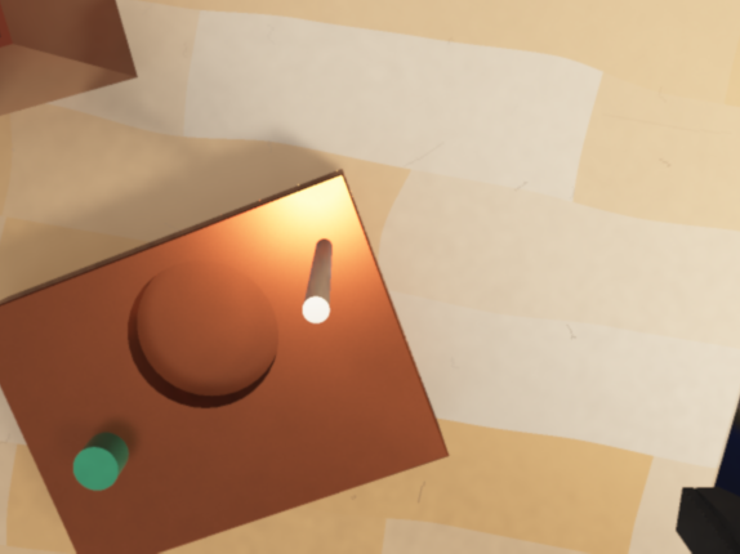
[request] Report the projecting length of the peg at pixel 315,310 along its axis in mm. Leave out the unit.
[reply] 68
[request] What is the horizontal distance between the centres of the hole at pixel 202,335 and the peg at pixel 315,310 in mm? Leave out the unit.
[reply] 40
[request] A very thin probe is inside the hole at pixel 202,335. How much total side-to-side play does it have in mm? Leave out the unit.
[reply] 40
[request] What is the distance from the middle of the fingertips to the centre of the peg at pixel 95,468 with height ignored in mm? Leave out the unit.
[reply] 69
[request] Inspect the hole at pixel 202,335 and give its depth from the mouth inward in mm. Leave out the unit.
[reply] 10
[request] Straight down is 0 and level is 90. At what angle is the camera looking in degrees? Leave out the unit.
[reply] 12
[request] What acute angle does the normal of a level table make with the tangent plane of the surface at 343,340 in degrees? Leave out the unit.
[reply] 90
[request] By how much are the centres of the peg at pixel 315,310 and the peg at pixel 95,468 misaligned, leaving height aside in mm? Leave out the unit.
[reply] 82
